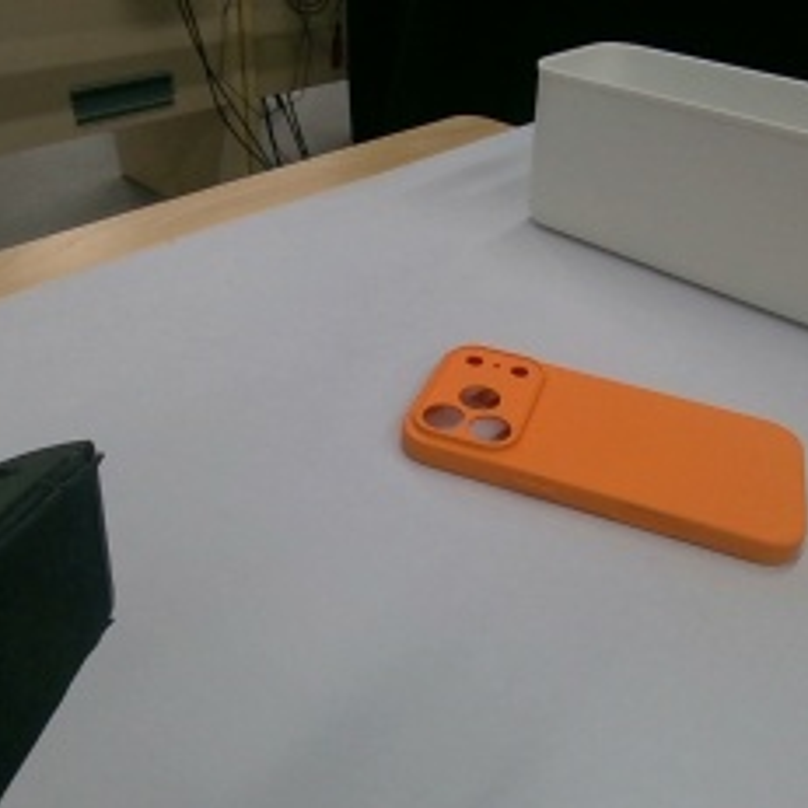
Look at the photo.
What distance is the soft orange silicone phone case seen at <673, 463> from the camera at?
a) 20.6 inches
b) 11.3 inches
Answer: b)
Tell me how long the soft orange silicone phone case seen at <673, 463> is, end to end.
a) 3.1 inches
b) 1.6 inches
c) 5.8 inches
d) 11.2 inches
Answer: c)
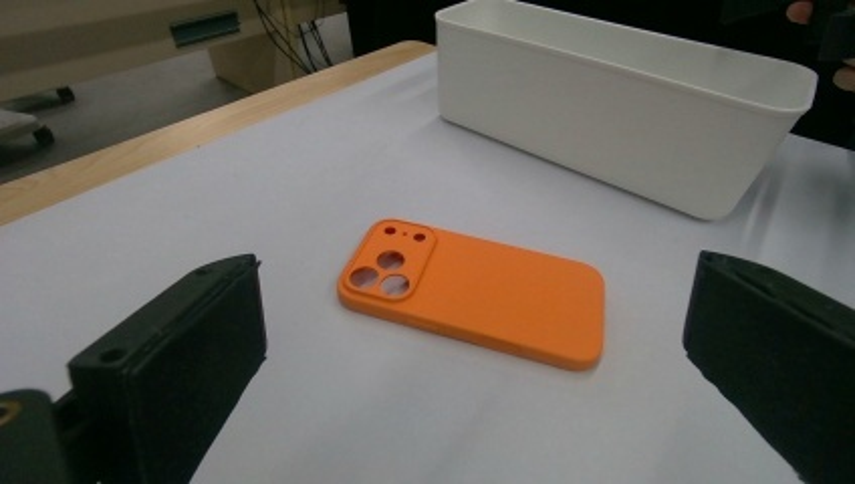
What distance is the white bin seen at <664, 113> from the camera at?
a) 11.6 inches
b) 23.8 inches
Answer: a)
Tell me how long the orange phone case seen at <509, 297> is, end to end.
a) 5.8 inches
b) 3.4 inches
Answer: a)
